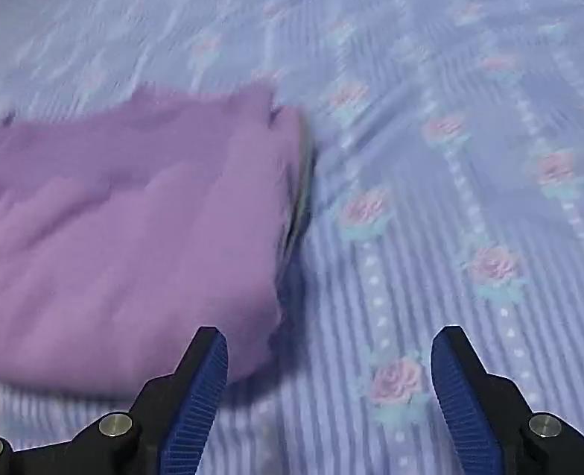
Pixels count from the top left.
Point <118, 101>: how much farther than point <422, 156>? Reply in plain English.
Point <118, 101> is farther by 0.086 m.

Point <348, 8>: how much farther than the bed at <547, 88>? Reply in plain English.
Point <348, 8> is farther by 0.093 m.

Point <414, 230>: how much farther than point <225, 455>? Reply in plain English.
Point <414, 230> is farther by 0.042 m.

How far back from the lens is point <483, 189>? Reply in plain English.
Depth: 0.205 m.

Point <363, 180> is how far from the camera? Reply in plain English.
About 0.227 m from the camera.

